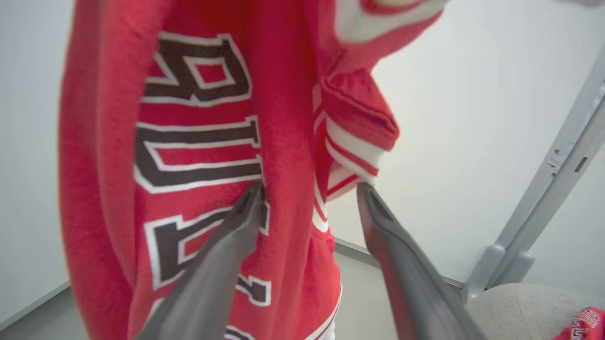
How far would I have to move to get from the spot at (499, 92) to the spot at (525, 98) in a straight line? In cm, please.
5.0 cm
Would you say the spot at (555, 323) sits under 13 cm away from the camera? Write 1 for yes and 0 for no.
0
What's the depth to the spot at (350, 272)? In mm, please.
728 mm
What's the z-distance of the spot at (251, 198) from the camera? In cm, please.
9.5 cm
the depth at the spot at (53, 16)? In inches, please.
15.2 in
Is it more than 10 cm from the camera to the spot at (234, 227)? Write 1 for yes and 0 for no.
0
